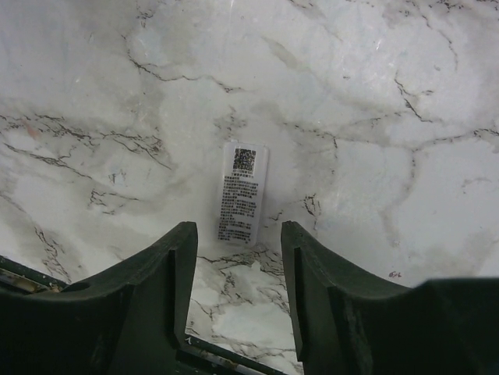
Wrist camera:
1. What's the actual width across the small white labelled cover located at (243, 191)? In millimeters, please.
22
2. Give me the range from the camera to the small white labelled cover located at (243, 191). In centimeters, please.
16.6
